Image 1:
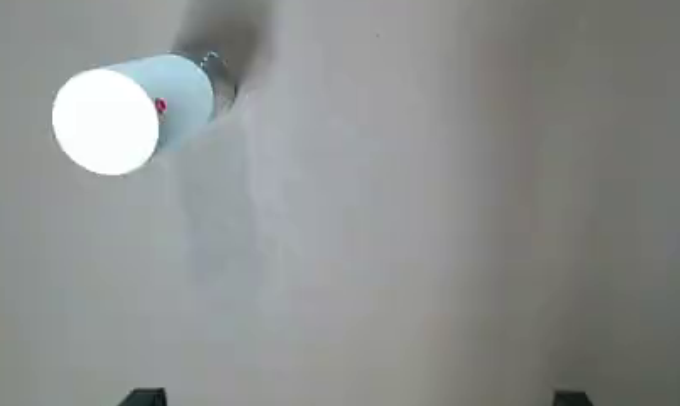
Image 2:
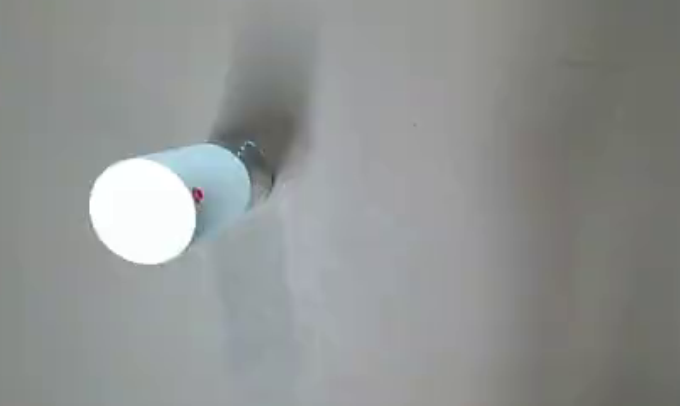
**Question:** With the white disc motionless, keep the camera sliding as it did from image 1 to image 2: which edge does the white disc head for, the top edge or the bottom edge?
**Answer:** the bottom edge

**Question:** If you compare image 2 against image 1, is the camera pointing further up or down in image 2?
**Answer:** up

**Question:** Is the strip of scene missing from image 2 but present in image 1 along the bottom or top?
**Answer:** bottom

